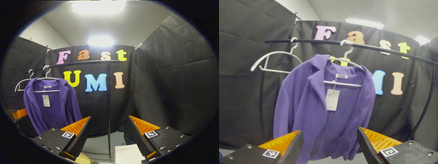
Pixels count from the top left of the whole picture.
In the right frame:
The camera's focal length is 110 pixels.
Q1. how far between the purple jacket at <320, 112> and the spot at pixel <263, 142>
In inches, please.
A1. 53 inches.

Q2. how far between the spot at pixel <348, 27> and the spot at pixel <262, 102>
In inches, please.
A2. 61 inches.

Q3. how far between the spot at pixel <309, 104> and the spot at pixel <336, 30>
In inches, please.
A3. 51 inches.

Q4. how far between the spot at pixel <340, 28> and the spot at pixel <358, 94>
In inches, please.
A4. 48 inches.

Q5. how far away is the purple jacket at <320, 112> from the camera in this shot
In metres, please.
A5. 0.31 metres.

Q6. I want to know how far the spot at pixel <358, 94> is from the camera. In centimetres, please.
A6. 44 centimetres.

